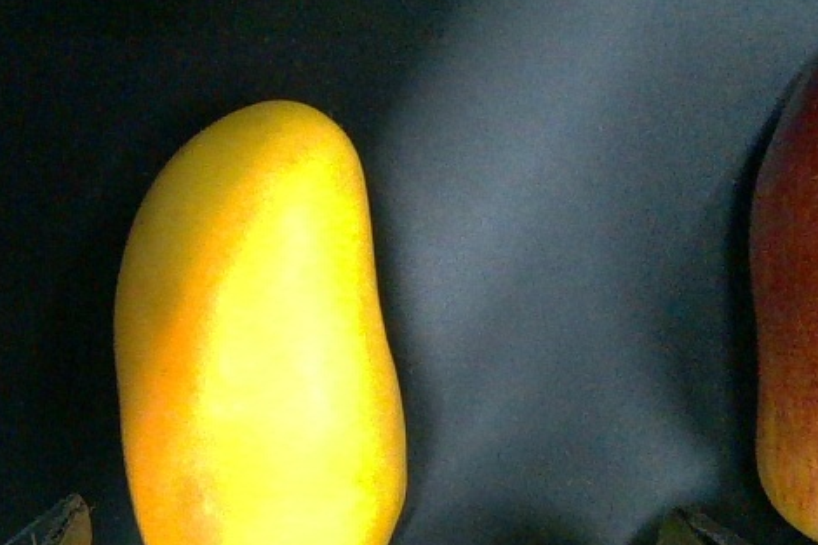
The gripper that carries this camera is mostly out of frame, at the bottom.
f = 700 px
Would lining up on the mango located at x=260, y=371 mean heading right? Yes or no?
No

